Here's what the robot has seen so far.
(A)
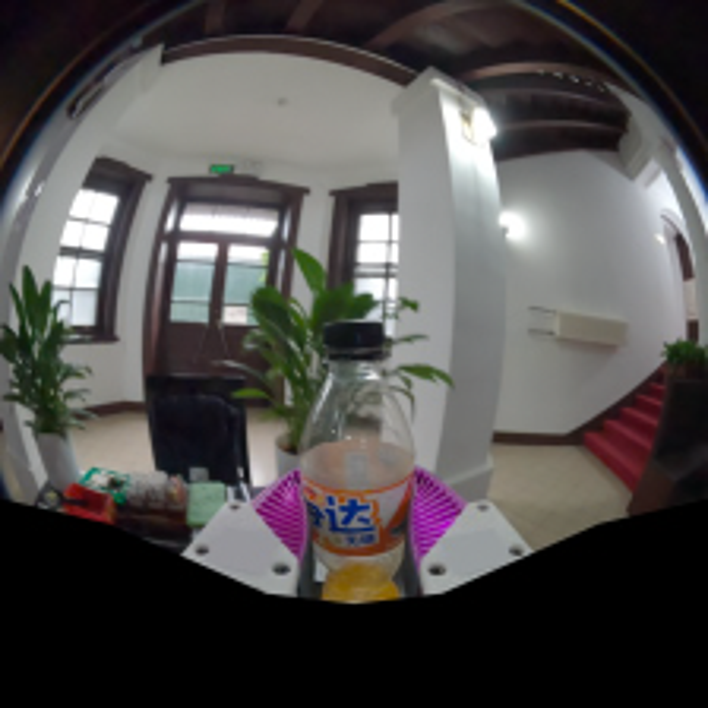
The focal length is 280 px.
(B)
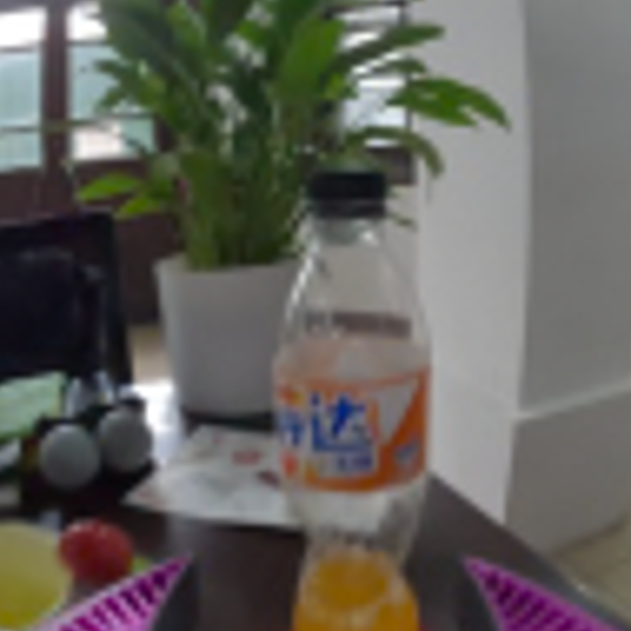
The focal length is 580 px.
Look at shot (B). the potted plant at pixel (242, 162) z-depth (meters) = 0.6
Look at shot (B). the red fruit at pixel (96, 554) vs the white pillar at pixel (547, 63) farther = white pillar
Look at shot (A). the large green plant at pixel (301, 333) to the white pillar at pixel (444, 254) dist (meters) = 0.8
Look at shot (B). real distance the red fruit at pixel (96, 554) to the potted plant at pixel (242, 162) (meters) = 0.5
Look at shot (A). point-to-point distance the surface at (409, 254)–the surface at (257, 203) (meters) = 3.1
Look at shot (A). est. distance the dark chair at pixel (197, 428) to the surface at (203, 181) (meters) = 3.3
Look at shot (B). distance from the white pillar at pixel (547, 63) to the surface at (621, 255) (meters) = 0.5
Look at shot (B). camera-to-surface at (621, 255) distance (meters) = 1.2
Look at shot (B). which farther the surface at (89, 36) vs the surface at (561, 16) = surface at (89, 36)
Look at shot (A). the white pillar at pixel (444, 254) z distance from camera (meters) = 1.1
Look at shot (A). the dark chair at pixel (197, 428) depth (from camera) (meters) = 0.8
